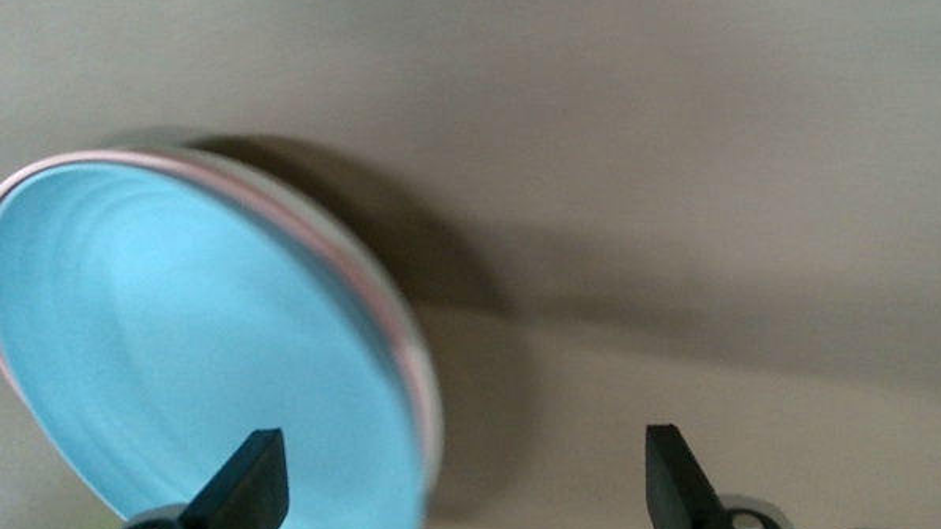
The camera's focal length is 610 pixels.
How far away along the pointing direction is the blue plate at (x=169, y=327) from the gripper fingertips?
10.3 cm.
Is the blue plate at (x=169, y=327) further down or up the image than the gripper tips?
Up.
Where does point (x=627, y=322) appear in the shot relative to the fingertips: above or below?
Above.
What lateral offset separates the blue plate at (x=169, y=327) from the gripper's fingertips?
Left by 13.6 cm.
